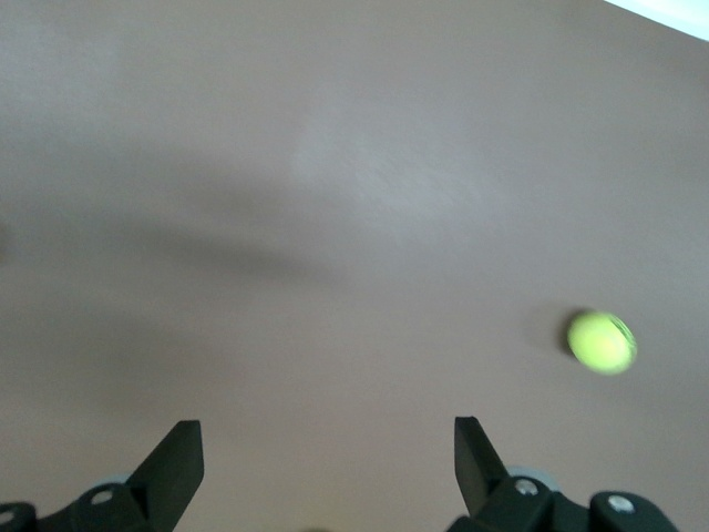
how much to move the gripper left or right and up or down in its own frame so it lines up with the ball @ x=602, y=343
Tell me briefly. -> Go 29.4 cm to the right and 6.3 cm down.
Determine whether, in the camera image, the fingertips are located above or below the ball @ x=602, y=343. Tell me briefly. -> In the camera image, the fingertips are below the ball @ x=602, y=343.
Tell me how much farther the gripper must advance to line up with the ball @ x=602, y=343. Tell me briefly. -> 31.4 cm in the pointing direction.
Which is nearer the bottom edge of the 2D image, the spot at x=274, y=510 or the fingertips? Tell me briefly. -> The spot at x=274, y=510 is nearer the bottom of the 2D image than the fingertips.
